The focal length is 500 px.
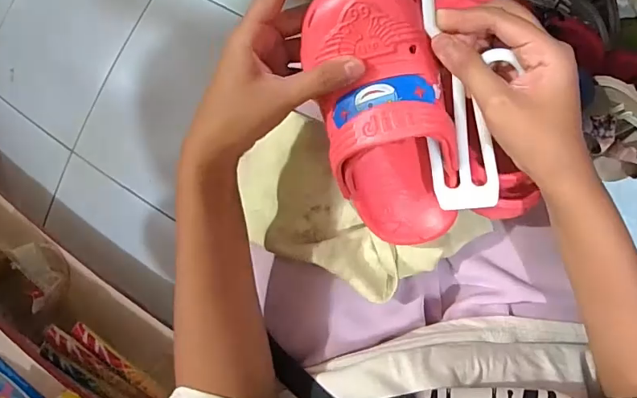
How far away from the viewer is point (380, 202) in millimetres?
340

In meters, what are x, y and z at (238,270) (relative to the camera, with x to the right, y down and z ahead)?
(-0.054, 0.047, 0.326)

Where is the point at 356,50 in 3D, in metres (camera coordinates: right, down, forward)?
(0.019, -0.084, 0.269)

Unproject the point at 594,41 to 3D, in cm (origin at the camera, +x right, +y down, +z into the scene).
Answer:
(35.3, -21.5, 55.5)

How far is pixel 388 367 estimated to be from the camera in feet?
1.106

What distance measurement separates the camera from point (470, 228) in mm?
384

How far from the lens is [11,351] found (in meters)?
0.467

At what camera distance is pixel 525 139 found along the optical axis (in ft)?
0.812

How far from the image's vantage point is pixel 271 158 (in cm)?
39.6

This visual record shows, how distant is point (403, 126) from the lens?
0.860ft

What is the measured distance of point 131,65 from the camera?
3.081 feet

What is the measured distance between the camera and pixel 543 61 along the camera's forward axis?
0.777ft
